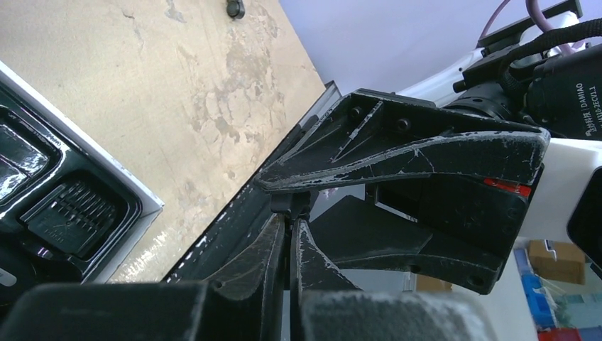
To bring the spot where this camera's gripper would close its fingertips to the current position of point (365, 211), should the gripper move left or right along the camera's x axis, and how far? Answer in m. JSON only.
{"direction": "right", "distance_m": 0.047}

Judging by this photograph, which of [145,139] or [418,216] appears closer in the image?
[418,216]

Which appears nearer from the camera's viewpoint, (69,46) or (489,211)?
(489,211)

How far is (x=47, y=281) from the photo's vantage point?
20.8 centimetres

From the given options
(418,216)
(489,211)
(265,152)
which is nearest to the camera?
(489,211)

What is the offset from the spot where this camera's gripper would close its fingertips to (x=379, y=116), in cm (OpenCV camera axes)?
(4.8, -5.5, 1.6)

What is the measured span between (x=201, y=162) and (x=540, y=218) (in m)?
0.35

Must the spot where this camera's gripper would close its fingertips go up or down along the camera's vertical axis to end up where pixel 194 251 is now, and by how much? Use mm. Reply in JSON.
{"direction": "down", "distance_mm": 64}

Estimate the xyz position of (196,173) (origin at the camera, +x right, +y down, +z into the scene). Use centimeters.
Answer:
(-13.8, 0.1, 38.4)

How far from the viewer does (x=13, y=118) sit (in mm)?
208

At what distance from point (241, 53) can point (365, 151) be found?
45.4cm

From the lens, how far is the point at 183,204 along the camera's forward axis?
0.36m

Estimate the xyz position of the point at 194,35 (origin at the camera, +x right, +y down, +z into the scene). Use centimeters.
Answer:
(-16.6, -20.4, 45.0)

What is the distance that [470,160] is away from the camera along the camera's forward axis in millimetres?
131

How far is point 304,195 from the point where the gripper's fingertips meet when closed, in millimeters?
16

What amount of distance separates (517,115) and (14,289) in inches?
13.58

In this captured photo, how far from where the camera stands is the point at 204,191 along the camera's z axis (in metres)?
0.39

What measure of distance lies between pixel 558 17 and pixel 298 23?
0.53m

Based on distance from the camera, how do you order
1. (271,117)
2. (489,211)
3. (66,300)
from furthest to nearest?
1. (271,117)
2. (489,211)
3. (66,300)

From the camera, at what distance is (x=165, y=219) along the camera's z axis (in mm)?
334

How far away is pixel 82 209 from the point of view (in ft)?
0.76

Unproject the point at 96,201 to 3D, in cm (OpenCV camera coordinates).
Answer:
(-16.5, 2.2, 23.9)

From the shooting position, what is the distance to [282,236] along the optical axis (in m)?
0.12

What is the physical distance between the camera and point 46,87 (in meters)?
0.28

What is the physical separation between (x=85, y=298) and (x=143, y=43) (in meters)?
0.42

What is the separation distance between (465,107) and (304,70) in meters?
0.57

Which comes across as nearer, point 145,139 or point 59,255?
point 59,255
